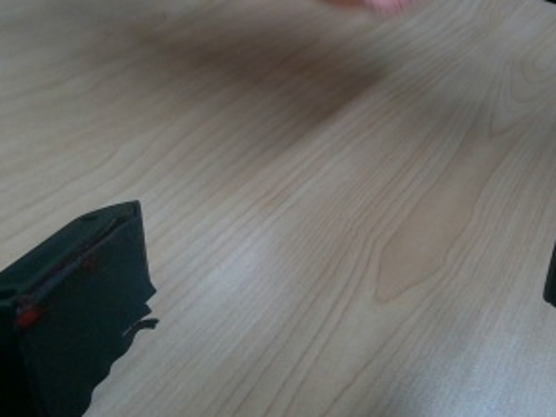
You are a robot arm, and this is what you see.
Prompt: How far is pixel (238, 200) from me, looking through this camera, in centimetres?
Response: 17.4 centimetres.

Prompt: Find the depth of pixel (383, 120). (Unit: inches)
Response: 8.6 inches.

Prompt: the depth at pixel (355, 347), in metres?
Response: 0.134 metres.

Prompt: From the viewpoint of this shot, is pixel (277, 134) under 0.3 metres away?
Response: Yes.

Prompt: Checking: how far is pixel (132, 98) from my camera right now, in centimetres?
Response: 21.7 centimetres.

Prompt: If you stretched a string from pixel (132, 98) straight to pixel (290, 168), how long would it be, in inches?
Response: 3.7 inches.

